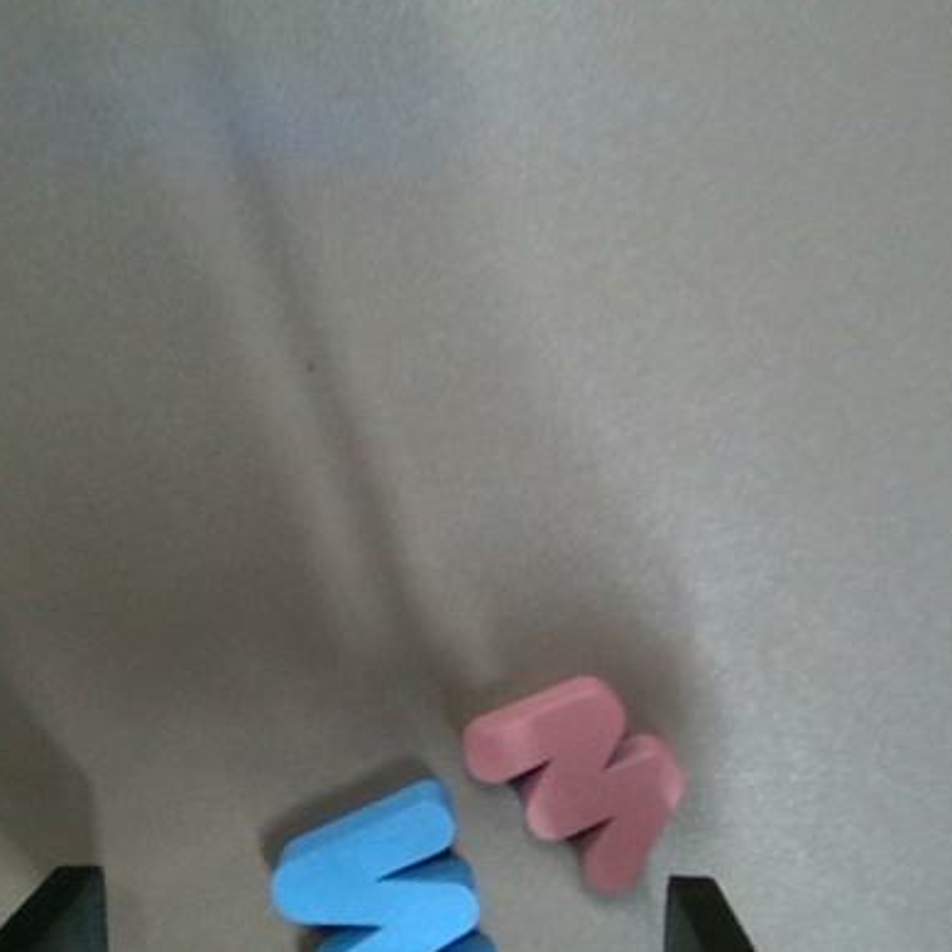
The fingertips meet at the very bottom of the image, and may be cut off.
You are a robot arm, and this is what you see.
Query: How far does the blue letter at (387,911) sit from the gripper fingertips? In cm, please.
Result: My estimate: 1.8 centimetres.
